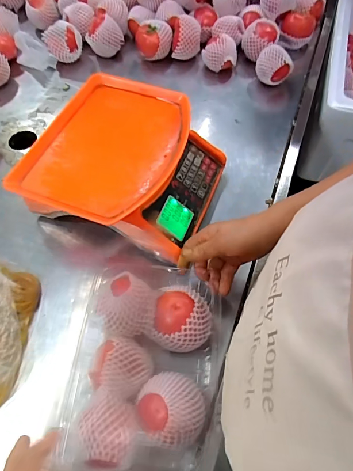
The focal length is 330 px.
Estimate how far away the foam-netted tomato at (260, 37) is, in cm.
78.8
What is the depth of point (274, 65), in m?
0.721
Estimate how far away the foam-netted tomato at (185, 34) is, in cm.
80.2
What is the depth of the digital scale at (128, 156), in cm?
56.8
